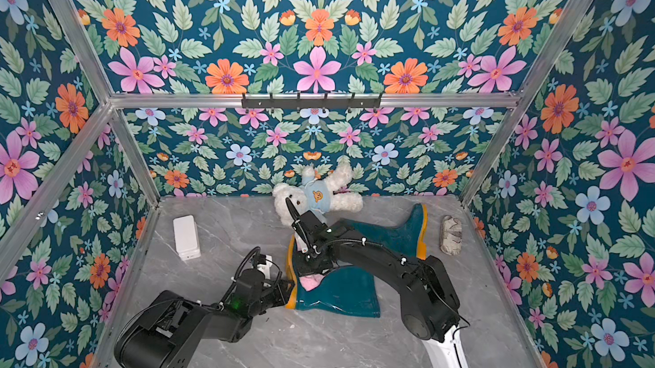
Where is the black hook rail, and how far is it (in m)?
(325, 102), 0.935 m
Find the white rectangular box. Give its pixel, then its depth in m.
(186, 228), 1.075 m
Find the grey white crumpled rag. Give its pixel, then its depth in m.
(450, 232), 1.076 m
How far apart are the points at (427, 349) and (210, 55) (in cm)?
86.7
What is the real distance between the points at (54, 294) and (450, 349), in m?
0.88
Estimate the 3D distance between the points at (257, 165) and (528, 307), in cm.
95.2
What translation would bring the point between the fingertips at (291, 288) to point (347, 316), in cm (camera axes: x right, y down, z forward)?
16.0, 7.8, -0.6
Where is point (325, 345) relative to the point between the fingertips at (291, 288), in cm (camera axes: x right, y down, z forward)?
9.2, 14.2, -5.9
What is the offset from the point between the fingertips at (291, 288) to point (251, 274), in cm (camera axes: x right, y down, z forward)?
-9.5, -6.5, -16.8
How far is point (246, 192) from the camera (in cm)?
123.7
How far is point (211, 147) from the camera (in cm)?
109.3
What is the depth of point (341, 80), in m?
0.92
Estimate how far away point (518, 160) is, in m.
0.99
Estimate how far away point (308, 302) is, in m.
0.91
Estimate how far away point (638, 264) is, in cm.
65.5
